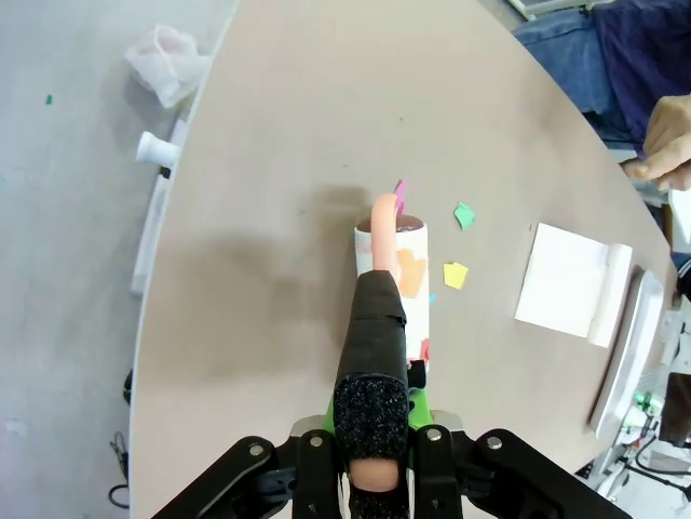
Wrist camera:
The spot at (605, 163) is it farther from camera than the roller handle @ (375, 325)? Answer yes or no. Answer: Yes
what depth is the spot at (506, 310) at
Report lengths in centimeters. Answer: 36.7 cm
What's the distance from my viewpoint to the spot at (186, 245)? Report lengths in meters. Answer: 0.197 m
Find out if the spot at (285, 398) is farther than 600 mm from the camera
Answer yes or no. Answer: No
